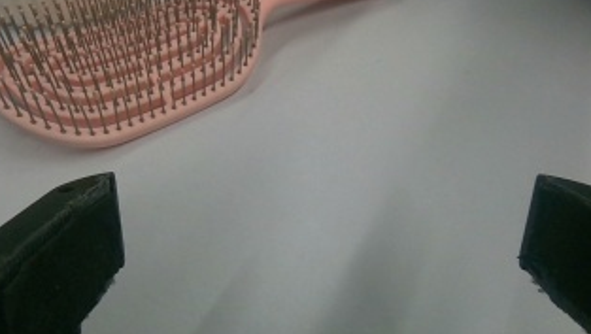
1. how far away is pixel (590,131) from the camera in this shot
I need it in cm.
21.1 cm.
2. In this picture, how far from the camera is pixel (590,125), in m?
0.213 m.
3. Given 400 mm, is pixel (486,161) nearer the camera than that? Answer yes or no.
Yes.
